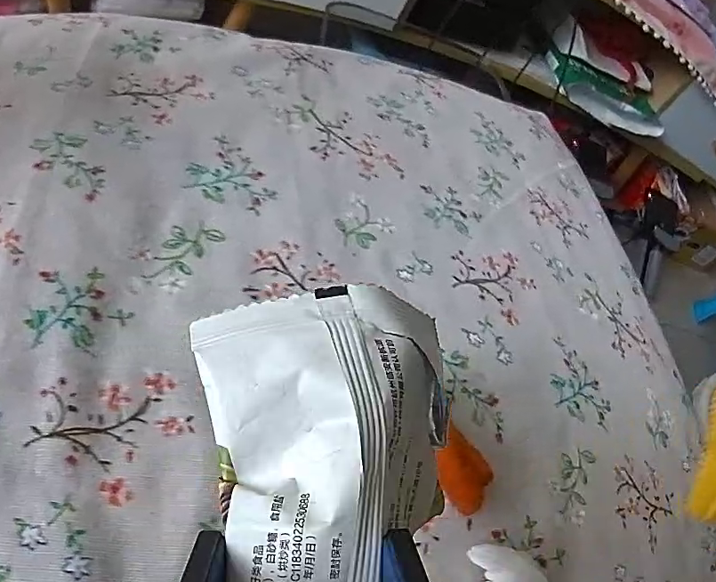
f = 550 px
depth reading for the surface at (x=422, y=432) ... 120 millimetres
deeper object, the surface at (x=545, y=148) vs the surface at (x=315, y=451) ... the surface at (x=545, y=148)
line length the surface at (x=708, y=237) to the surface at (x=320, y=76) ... 1165 millimetres
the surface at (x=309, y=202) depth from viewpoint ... 272 millimetres
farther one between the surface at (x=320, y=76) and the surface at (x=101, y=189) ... the surface at (x=320, y=76)
